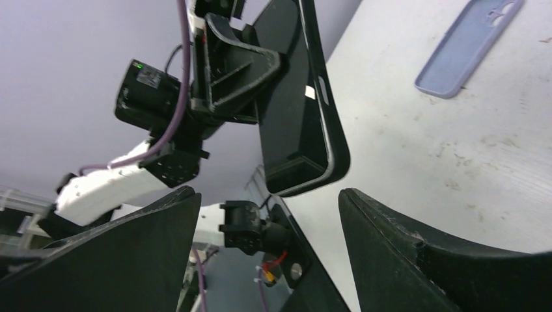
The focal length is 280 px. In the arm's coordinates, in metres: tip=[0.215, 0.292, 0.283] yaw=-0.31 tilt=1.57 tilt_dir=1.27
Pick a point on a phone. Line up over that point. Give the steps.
Phone: at (303, 142)
Going straight down, the gripper lands at: (510, 277)
Offset right in the picture ≈ 0.007 m (measured parallel to the ground, though from here the point appears left of the landing spot)
Offset up in the picture ≈ 0.040 m
Picture right, in the arm's axes = (cos(yaw), sin(yaw)) = (cos(-0.31), sin(-0.31)) = (0.952, -0.305)
Picture up, in the arm's axes = (-sin(yaw), cos(yaw)) = (0.305, 0.952)
Move = offset right × picture right + offset up × picture up = 0.007 × (0.952, -0.305) + 0.040 × (0.305, 0.952) = (0.019, 0.036) m
Goal = tip + move = (0.215, 0.292) + (0.019, 0.036) = (0.234, 0.328) m
Length of the move = √(0.019² + 0.036²) = 0.041 m
Lined up before moving (within 0.02 m)? 0.041 ≥ 0.02, so no
